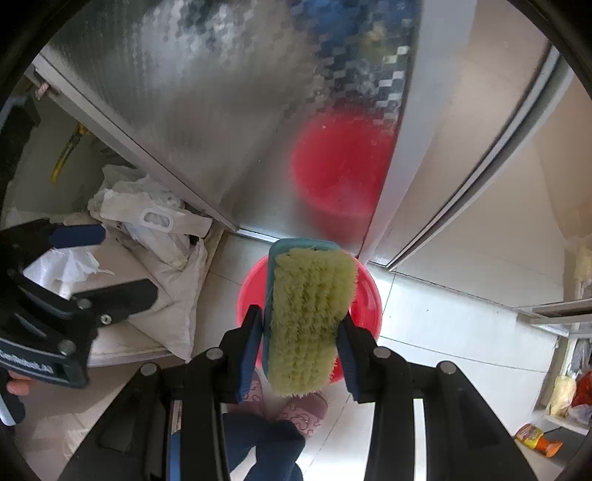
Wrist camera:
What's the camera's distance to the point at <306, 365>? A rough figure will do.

Looks like 10 centimetres.

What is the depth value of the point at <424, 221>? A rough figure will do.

Roughly 20 centimetres from the viewpoint.

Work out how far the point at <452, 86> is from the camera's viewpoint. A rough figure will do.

6 centimetres from the camera.

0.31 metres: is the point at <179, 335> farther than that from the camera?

Yes

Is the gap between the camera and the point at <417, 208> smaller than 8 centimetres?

No

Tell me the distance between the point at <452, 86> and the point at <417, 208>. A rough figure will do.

The distance is about 13 centimetres.

